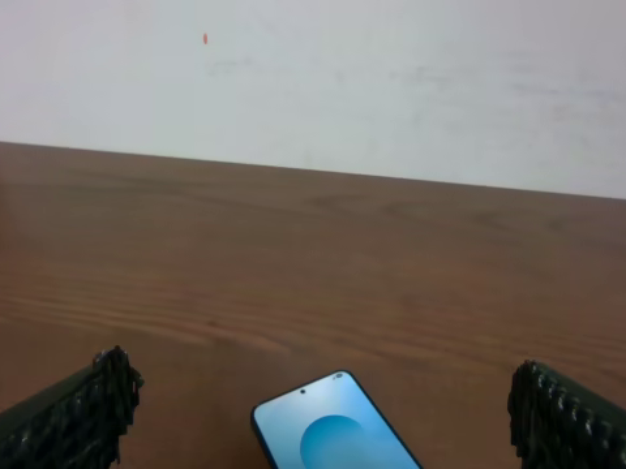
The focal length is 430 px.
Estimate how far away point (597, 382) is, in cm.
31.7
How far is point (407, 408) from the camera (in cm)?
28.6
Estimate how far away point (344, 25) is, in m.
0.519
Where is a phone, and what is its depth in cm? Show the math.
Location: (321, 425)
Edges: (252, 420), (385, 420)
Size in the image = 385 - 252 = 133 px
True size: about 8.3 cm
Distance from the camera = focal length * true size / size in the image = 430 * 8.3 / 133 = 26.8 cm
